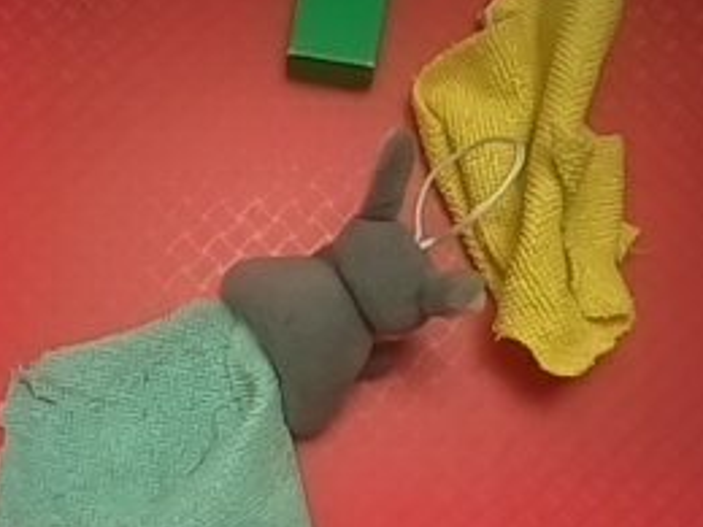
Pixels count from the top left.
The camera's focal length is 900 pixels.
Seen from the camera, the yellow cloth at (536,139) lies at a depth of 28.8 centimeters.
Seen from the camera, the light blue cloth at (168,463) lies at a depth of 27.3 centimeters.
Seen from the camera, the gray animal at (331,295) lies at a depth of 26.8 centimeters.
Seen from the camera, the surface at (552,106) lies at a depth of 28.9 centimeters.
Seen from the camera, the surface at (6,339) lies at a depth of 28.6 centimeters.
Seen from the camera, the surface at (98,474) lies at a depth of 27.3 centimeters.
